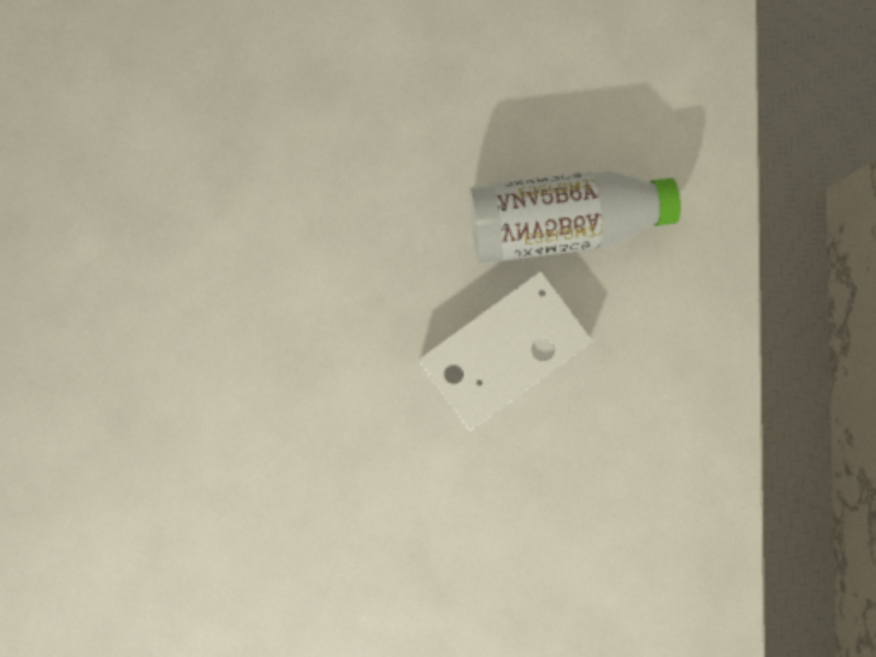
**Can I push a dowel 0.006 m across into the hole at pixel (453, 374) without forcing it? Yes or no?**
Yes.

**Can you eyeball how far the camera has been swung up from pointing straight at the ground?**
Around 6°.

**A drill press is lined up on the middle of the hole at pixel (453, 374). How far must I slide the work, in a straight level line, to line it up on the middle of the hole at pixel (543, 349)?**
Around 0.059 m.

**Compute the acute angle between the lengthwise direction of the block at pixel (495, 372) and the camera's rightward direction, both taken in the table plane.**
Around 36°.

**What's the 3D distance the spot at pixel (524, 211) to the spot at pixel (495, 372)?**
Around 0.103 m.

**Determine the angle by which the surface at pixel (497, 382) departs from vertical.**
Around 90°.

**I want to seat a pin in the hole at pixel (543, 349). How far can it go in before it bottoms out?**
Around 0.005 m.

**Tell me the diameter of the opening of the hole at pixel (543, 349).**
Around 0.015 m.

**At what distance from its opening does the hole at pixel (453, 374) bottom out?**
Around 0.018 m.

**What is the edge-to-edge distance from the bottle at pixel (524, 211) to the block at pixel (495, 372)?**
Around 0.010 m.

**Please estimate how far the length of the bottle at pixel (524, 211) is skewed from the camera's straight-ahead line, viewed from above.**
Around 83°.

